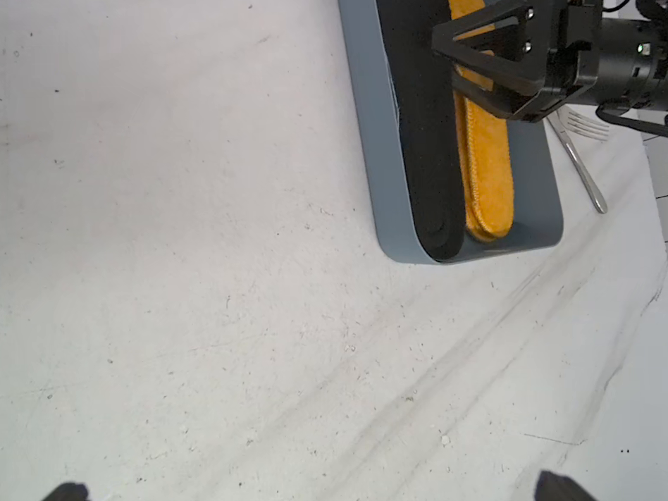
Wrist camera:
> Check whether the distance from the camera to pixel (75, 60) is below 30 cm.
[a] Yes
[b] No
a
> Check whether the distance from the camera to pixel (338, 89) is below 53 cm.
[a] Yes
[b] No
a
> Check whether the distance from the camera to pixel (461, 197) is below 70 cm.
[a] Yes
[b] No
a
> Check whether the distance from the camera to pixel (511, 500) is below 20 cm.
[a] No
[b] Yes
a
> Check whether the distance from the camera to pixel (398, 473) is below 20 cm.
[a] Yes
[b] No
b
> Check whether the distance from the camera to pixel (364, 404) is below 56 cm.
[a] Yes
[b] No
a
